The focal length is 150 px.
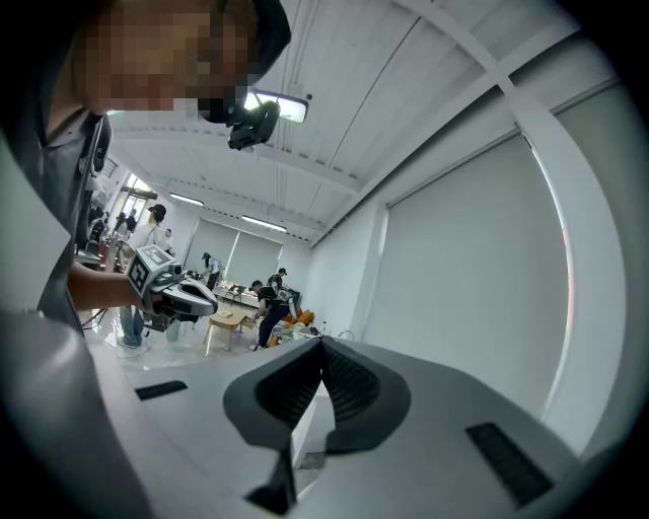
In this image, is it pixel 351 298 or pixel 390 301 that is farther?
pixel 351 298

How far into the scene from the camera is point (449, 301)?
0.777 m

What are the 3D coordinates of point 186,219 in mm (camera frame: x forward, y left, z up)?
(3941, 4605, 1400)

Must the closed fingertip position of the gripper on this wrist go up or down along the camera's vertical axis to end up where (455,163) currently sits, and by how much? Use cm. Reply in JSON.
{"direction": "up", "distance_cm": 82.2}

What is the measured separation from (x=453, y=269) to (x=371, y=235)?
95.8 centimetres

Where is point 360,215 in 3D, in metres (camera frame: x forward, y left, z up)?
(2.123, -0.505, 0.667)

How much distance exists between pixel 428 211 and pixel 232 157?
8.794 feet

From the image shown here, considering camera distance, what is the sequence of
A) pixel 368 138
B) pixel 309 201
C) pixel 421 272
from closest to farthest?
pixel 421 272, pixel 368 138, pixel 309 201

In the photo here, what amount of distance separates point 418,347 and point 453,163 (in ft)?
4.647

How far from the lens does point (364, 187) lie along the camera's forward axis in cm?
171.9

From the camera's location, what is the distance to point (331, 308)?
2.147m

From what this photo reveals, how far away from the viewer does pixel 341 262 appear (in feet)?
7.590

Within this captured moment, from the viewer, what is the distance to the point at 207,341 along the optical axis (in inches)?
73.01

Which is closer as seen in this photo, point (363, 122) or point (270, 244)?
point (363, 122)

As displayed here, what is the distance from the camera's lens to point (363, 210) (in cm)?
205.2

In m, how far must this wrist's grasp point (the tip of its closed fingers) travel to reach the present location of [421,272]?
1.220

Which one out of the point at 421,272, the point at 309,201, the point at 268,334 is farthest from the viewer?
the point at 309,201

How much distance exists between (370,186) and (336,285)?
1.421m

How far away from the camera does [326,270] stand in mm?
2998

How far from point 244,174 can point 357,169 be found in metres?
1.927

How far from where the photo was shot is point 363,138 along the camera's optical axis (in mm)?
1253

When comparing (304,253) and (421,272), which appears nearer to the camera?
(421,272)

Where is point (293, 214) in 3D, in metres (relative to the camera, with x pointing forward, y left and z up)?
(3.417, 0.736, 1.096)

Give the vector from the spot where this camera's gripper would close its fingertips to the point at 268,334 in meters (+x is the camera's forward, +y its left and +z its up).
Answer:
(2.184, 0.929, -1.133)

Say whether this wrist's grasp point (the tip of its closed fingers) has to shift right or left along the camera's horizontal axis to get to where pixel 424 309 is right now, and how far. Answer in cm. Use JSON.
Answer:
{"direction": "right", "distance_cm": 70.2}

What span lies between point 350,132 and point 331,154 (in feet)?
1.304

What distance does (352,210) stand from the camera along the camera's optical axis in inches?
100.05
